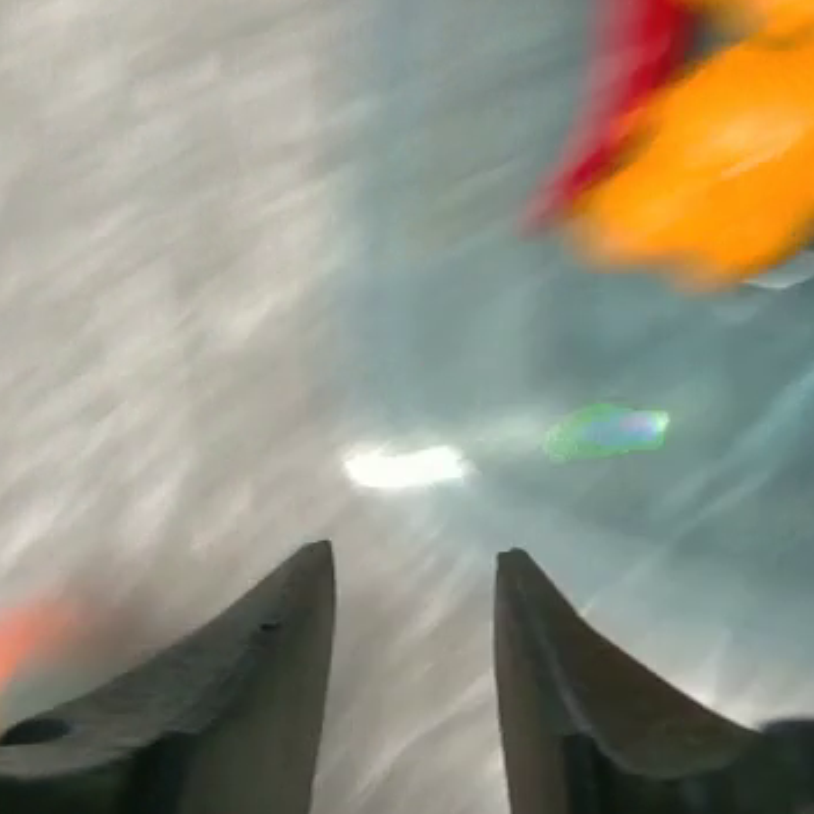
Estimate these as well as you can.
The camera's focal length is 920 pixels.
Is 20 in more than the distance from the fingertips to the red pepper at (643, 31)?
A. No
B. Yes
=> B
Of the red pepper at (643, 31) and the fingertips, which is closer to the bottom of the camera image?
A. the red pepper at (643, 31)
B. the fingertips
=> B
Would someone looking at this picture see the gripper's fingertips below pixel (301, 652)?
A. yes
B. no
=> B
